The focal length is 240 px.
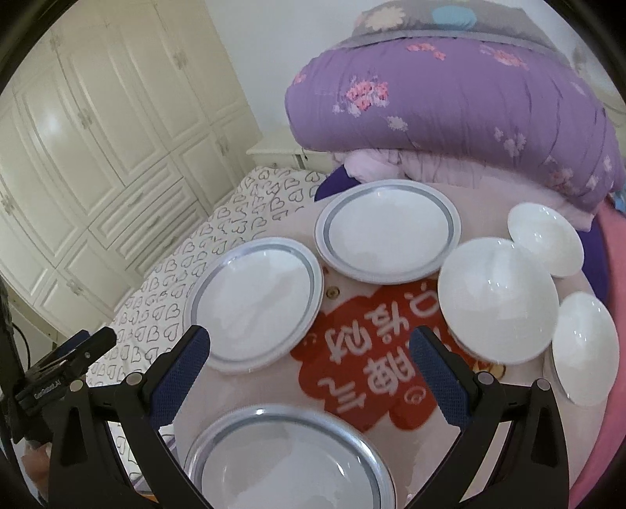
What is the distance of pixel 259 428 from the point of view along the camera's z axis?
175mm

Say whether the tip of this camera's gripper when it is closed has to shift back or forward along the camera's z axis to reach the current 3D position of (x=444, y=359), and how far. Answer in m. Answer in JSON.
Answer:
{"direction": "back", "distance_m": 0.056}

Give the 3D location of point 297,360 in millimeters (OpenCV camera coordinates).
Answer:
(-12, 110, 242)

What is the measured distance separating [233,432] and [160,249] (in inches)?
65.02

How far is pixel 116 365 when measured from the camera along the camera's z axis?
80.9cm

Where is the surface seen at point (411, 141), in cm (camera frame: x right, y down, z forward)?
(24.4, -27.6, 48.6)

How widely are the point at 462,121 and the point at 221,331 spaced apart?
57.8 centimetres

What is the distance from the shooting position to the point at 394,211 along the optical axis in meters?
0.350

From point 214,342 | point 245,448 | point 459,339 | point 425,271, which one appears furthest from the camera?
point 214,342

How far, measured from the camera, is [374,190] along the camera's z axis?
1.196 ft

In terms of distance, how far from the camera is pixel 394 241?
0.312m

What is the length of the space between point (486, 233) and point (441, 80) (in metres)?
0.355

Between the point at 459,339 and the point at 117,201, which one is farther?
the point at 117,201

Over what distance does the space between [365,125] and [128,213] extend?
59.77 inches

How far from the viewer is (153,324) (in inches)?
36.31

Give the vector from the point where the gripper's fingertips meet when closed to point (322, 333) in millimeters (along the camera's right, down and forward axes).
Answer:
(15, 47, 126)

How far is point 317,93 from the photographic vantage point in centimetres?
55.7

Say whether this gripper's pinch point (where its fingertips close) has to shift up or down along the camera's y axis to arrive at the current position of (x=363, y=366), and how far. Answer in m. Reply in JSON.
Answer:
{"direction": "down", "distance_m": 0.071}

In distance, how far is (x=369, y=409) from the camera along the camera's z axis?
7.33 inches

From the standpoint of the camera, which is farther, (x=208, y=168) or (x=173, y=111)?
(x=208, y=168)

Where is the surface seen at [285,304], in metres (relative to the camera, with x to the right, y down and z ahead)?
(-0.029, 0.057, 0.294)

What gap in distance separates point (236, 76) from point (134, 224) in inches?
53.11

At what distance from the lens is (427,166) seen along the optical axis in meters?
0.568

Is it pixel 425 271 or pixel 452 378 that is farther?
pixel 425 271

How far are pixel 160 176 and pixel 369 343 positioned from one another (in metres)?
1.665

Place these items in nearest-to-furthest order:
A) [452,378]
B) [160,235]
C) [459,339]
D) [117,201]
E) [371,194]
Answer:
[452,378] → [459,339] → [371,194] → [117,201] → [160,235]

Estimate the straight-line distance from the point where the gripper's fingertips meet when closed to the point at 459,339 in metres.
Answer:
0.112
